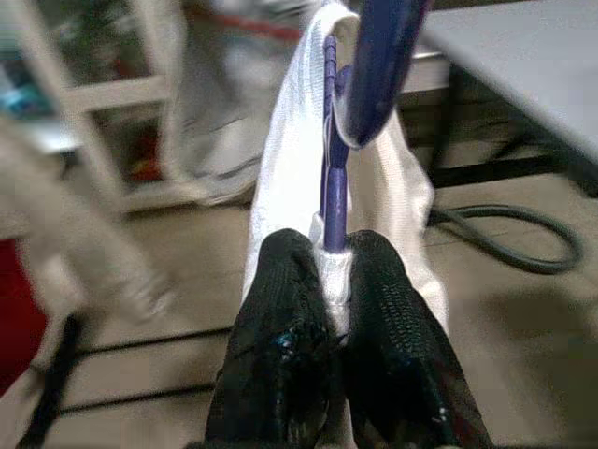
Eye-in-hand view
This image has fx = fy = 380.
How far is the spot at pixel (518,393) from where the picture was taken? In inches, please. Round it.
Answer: 32 in, roughly.
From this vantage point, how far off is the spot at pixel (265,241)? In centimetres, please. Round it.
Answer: Maybe 8 cm.
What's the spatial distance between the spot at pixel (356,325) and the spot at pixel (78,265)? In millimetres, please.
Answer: Looks like 524 mm.
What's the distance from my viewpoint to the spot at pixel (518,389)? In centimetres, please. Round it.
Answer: It's roughly 81 cm from the lens.
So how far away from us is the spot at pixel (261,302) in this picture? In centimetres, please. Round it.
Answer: I'd say 7 cm.
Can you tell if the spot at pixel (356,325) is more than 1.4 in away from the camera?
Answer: yes
